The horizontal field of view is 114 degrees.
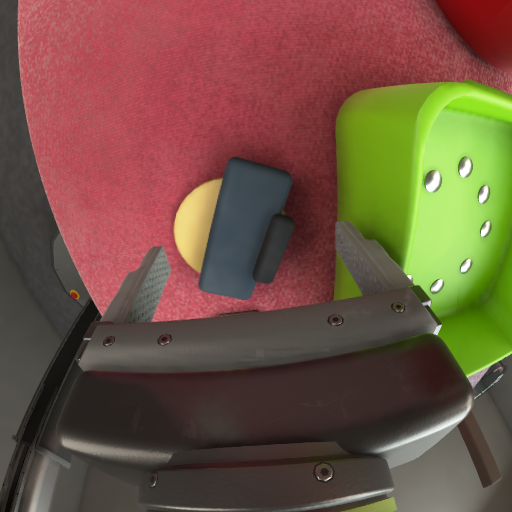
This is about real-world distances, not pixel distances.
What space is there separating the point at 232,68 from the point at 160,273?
0.510 feet

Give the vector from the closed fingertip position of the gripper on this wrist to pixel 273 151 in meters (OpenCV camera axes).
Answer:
(0.017, -0.076, 0.028)

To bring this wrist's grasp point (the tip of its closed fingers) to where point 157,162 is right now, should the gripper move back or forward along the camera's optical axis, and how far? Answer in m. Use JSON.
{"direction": "forward", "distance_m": 0.026}

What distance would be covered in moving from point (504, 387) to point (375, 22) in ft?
7.544

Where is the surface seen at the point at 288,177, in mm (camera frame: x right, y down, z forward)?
(23, -56, 178)

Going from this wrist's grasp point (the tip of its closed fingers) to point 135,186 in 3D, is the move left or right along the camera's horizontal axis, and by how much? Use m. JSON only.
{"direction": "left", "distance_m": 0.099}

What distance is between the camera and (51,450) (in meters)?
0.337

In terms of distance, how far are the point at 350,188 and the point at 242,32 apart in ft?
0.474

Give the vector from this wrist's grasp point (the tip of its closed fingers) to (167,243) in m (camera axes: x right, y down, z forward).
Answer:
(-0.078, -0.005, 0.064)

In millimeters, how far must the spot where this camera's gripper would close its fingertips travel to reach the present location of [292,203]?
72

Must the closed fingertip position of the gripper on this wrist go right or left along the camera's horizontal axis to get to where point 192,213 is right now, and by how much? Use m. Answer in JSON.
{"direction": "left", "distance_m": 0.049}

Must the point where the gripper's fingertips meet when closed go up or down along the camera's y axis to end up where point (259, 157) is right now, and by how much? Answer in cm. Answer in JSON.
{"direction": "up", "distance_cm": 7.2}

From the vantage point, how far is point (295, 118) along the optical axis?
0.585ft

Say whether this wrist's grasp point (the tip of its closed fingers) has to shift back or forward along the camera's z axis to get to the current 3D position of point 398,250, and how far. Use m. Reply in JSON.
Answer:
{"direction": "back", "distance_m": 0.046}

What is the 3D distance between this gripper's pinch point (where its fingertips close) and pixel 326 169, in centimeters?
9.7

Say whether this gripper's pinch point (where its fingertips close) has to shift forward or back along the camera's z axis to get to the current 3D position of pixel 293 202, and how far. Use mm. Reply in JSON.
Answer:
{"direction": "forward", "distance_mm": 50}

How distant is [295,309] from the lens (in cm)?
7.6

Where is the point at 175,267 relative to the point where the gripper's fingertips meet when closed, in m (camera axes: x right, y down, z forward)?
(-0.074, 0.017, 0.077)

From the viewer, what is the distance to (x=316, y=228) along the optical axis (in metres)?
0.227

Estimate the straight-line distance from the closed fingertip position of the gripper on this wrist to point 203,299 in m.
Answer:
0.122
